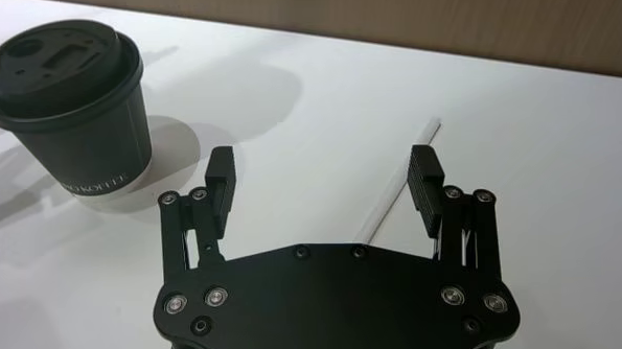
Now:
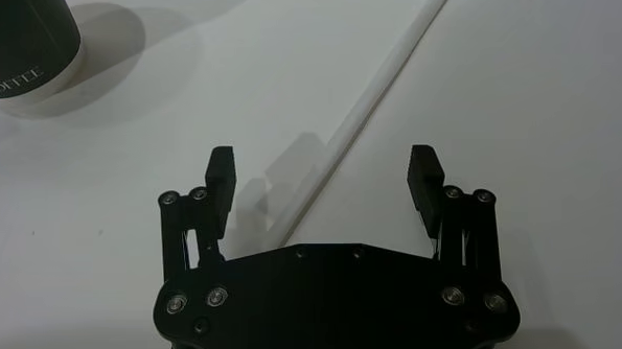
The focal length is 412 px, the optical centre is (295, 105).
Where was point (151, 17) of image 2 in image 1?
[204, 132]
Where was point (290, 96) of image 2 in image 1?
[316, 208]
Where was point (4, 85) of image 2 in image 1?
[98, 186]
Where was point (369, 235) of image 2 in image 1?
hidden
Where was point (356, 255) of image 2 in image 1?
on the gripper
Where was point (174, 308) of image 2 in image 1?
on the gripper
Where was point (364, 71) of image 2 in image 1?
[373, 191]
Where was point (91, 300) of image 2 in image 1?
out of view
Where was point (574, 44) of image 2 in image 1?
[532, 178]
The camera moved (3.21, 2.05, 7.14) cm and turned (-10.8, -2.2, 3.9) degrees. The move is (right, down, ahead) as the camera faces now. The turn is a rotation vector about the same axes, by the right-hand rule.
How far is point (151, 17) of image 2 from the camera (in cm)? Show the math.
Match in image 1: (204, 132)
Lens distortion: small
With the camera's turn undone = (204, 132) rotated by (10.8, 2.2, -3.9) degrees = (220, 60)
Parallax in x = 220 - 151 = 69 px
Pixels from centre = 220 - 295 = -75 px
Depth = (focal length · move right - pixels from centre · move ahead) / parallax = (412 · 3.21 - (-75) · 7.14) / 69 = (1322.52 - (-535.5)) / 69 = 1858.02 / 69 = 26.9 cm
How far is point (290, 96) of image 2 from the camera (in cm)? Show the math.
Match in image 1: (316, 208)
Lens distortion: small
With the camera's turn undone = (316, 208) rotated by (10.8, 2.2, -3.9) degrees = (335, 126)
Parallax in x = 335 - 290 = 45 px
Pixels from centre = 335 - 295 = 40 px
Depth = (focal length · move right - pixels from centre · move ahead) / parallax = (412 · 3.21 - 40 · 7.14) / 45 = (1322.52 - 285.6) / 45 = 1036.92 / 45 = 23.0 cm
